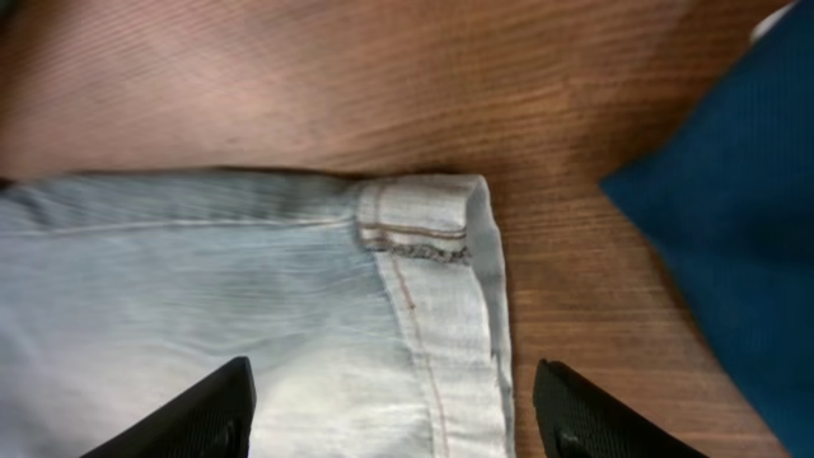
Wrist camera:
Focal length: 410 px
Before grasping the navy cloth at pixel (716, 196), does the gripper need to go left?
no
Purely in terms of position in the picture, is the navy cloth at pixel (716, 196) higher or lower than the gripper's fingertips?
In the picture, the navy cloth at pixel (716, 196) appears higher than the gripper's fingertips.
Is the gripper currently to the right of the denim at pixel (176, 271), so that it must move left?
yes
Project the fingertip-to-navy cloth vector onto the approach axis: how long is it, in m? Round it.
0.03 m more.
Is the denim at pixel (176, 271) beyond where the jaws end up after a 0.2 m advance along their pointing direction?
no
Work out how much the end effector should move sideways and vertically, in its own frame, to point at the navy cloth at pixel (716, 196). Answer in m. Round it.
Go 0.08 m to the right and 0.03 m up.
